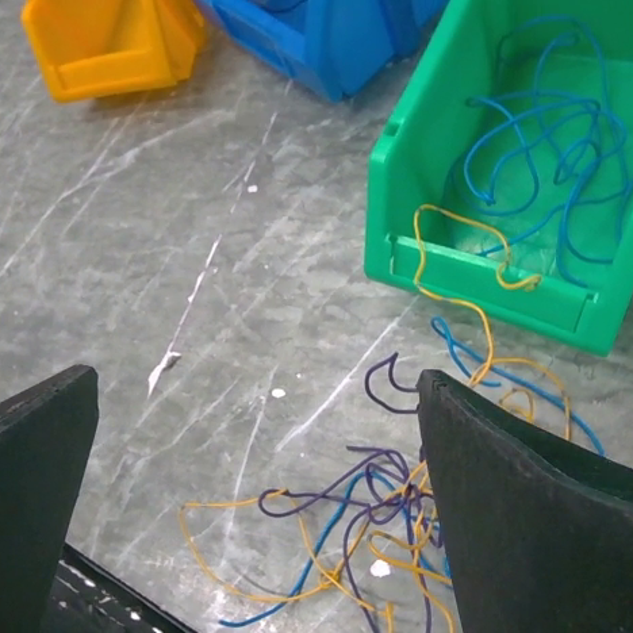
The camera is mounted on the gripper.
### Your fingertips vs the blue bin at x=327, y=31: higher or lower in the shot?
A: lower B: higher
A: lower

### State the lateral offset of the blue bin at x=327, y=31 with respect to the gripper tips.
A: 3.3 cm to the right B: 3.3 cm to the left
A: 3.3 cm to the right

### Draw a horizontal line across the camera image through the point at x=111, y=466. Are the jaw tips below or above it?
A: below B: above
B: above

